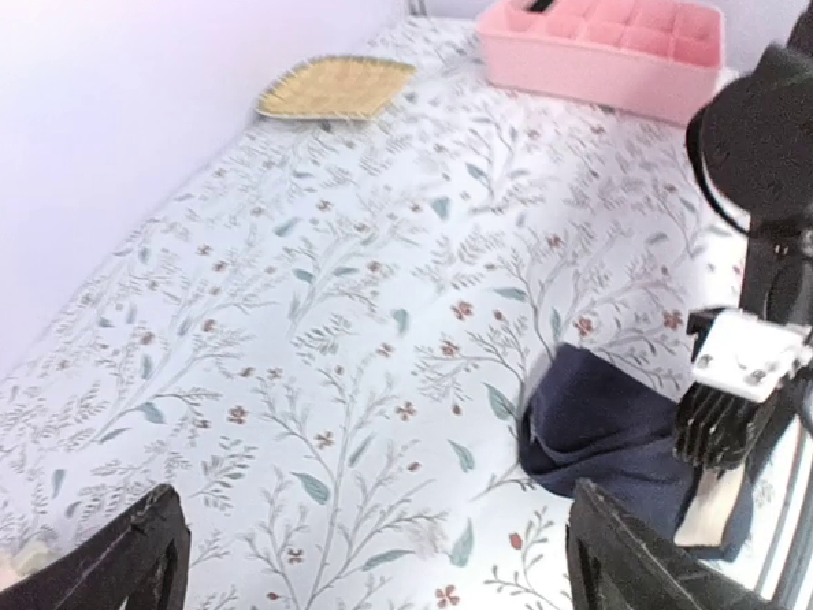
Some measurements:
whats the distance to the cloth seen at (596, 426) from the gripper fingers
[mm]
227
